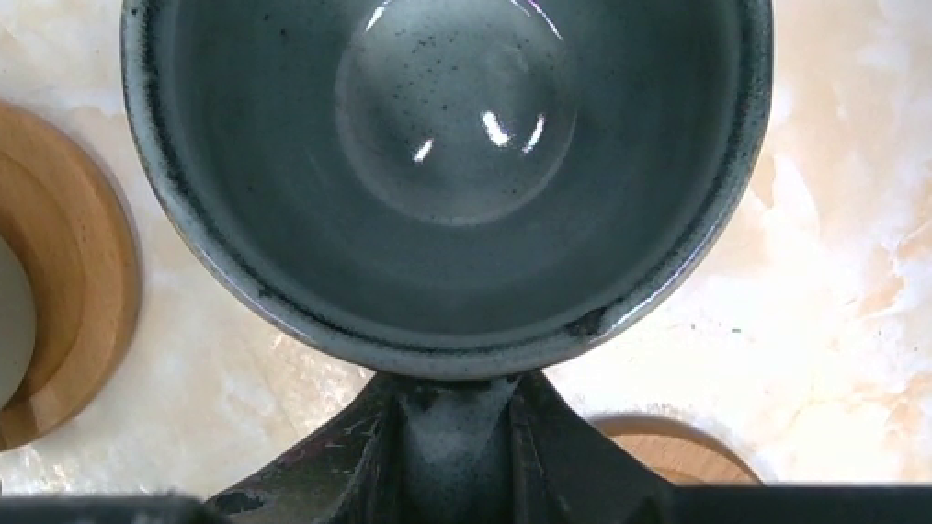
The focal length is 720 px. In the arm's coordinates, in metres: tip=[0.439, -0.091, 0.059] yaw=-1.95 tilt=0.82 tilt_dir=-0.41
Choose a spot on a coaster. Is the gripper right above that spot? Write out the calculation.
Coaster: at (677, 455)
Spot straight below the gripper: (465, 364)
Error right in the image ≈ 0.056 m
Error up in the image ≈ -0.030 m
Image right, in the arm's axes = (cos(yaw), sin(yaw)) = (cos(-1.95), sin(-1.95)) = (-0.370, -0.929)
Image up, in the arm's axes = (-sin(yaw), cos(yaw)) = (0.929, -0.370)
Move = error right × image right + error up × image up = 0.056 × (-0.370, -0.929) + (-0.030) × (0.929, -0.370) = (-0.049, -0.041) m
Target = tip + move = (0.439, -0.091) + (-0.049, -0.041) = (0.390, -0.132) m
Length of the move = √((-0.049)² + (-0.041)²) = 0.064 m
Lined up (within 0.02 m)? 0.064 ≥ 0.02, so no
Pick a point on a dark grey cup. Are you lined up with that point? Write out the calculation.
Dark grey cup: at (449, 78)
Spot straight below the gripper: (465, 364)
Error right in the image ≈ -0.003 m
Error up in the image ≈ 0.056 m
Image right, in the arm's axes = (cos(yaw), sin(yaw)) = (cos(-1.95), sin(-1.95)) = (-0.370, -0.929)
Image up, in the arm's axes = (-sin(yaw), cos(yaw)) = (0.929, -0.370)
Move = error right × image right + error up × image up = -0.003 × (-0.370, -0.929) + 0.056 × (0.929, -0.370) = (0.053, -0.018) m
Target = tip + move = (0.439, -0.091) + (0.053, -0.018) = (0.492, -0.109) m
Length of the move = √(0.053² + (-0.018)²) = 0.056 m
Lined up (within 0.02 m)? 0.056 ≥ 0.02, so no
